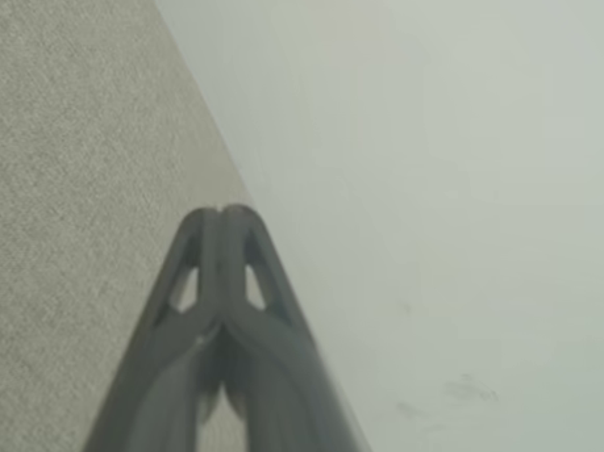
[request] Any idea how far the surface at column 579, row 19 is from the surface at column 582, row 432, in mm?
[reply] 635
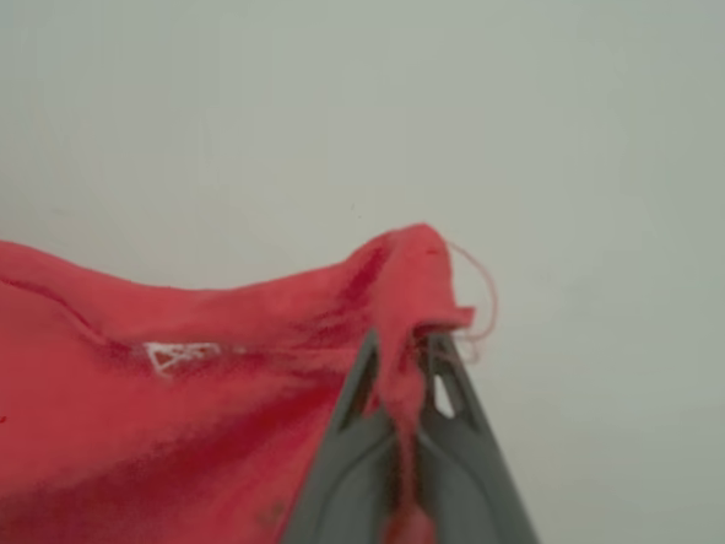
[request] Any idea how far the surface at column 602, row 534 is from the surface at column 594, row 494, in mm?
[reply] 23
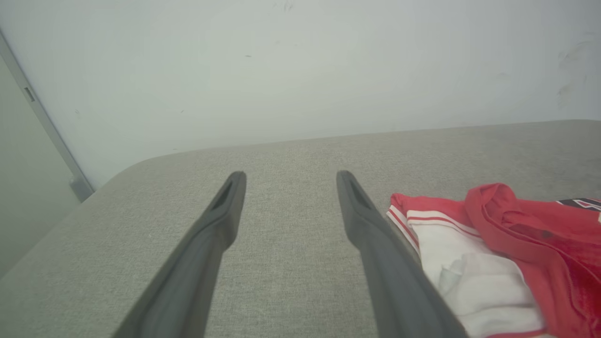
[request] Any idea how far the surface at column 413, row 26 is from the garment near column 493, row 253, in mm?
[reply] 539
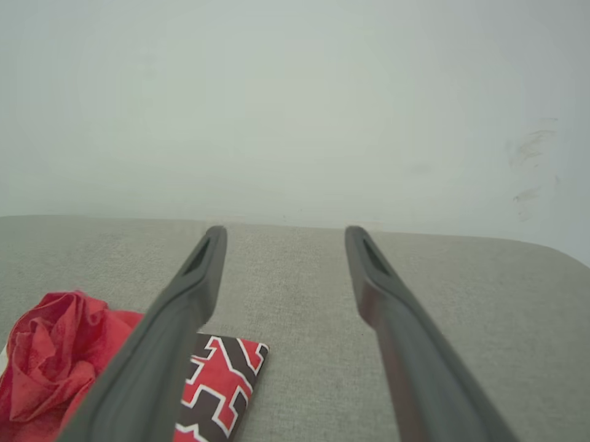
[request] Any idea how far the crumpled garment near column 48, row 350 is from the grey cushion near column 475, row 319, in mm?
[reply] 366
